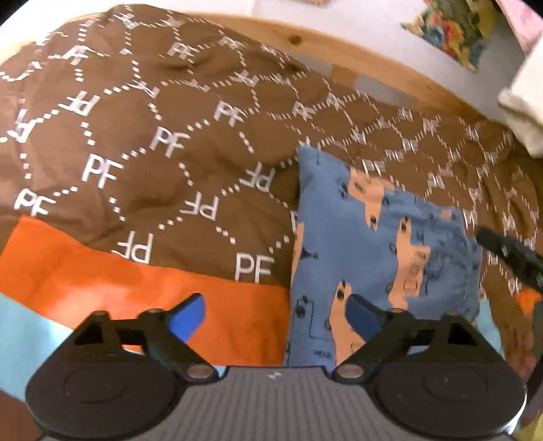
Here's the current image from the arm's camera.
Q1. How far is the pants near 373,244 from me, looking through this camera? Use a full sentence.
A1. The pants near 373,244 appears at a camera distance of 20.5 centimetres.

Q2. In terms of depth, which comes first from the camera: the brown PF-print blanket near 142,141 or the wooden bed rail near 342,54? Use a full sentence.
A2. For the brown PF-print blanket near 142,141 versus the wooden bed rail near 342,54, closer to the camera is the brown PF-print blanket.

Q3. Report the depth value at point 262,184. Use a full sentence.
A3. Seen from the camera, point 262,184 lies at a depth of 26.8 centimetres.

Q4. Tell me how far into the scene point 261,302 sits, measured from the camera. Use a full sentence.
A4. The z-distance from the camera to point 261,302 is 19.5 centimetres.

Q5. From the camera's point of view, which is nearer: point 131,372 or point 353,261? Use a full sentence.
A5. Looking at point 131,372 and point 353,261, what sits nearer the lens is point 131,372.

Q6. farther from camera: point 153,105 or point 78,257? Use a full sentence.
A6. Between point 153,105 and point 78,257, the object deeper in the scene is point 153,105.

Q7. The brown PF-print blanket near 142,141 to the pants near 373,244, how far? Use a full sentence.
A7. A straight line from the brown PF-print blanket near 142,141 to the pants near 373,244 would be 22.7 centimetres long.

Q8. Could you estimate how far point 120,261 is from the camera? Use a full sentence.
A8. The distance between the lens and point 120,261 is 17.4 centimetres.

